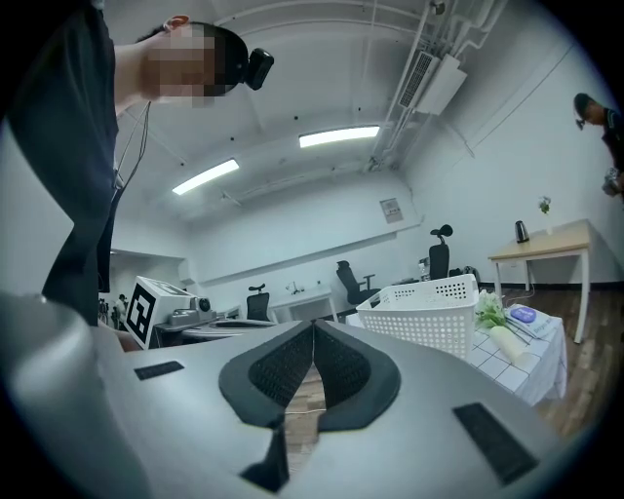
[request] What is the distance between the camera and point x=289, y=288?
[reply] 298 cm.
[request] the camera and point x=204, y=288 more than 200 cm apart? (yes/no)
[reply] Yes.
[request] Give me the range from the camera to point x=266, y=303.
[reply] 252 cm.
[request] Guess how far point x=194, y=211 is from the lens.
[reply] 299 cm.
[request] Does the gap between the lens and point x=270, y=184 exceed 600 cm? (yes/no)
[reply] No.
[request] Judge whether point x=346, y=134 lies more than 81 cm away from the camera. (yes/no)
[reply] Yes.
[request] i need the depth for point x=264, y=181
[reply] 292 cm.
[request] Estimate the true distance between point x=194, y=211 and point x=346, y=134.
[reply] 367 cm.
